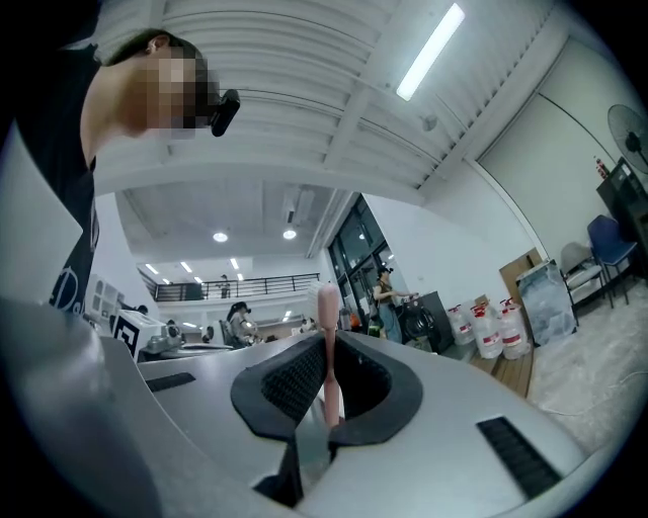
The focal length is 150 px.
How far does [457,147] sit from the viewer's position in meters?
1.73

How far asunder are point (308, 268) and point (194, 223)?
534.6 centimetres

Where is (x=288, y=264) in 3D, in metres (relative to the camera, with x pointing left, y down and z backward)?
(2.135, 0.379, -7.247)

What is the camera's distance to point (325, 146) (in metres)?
1.54

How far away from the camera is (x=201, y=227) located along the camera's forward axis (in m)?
4.90

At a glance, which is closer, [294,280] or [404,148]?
[404,148]

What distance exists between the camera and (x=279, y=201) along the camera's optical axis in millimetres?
5151

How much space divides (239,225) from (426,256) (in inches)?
249.11

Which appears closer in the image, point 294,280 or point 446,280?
point 446,280

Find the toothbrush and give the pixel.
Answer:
(327, 303)

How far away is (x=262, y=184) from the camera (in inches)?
171.84

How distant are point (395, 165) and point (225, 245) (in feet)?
23.08

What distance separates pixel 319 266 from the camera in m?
7.52

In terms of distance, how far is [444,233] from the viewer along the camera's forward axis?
225.3 centimetres

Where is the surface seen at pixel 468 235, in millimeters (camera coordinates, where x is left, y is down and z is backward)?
(-2114, -336, -1891)

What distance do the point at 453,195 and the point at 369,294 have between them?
3425 millimetres

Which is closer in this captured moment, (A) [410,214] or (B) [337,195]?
(A) [410,214]

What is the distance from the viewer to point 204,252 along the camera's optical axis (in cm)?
552.7
